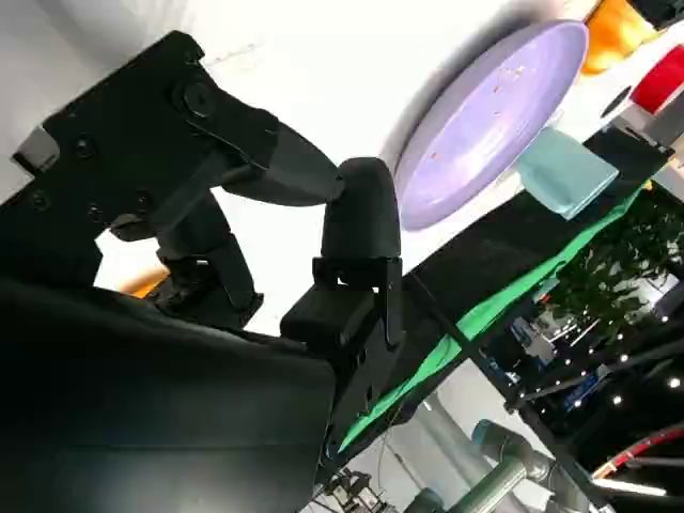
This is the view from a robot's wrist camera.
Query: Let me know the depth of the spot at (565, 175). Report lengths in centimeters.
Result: 47.5 cm
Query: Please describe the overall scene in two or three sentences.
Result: A black robotic gripper extends over a white surface that holds a purple plate, a light blue-green cup-like item and several orange and red objects. The view is tilted, and a dark area with a green strip lies beyond the surface. In the background there are green foliage, small bright lights and parts of robotic equipment.
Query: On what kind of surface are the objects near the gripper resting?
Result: They are resting on a white surface.
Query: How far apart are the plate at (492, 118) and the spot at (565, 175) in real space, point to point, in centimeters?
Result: 17.4 cm
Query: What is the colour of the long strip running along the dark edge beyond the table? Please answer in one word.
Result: Green
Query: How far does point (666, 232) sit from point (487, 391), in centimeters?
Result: 309.9 cm
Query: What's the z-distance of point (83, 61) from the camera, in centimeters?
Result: 12.7 cm
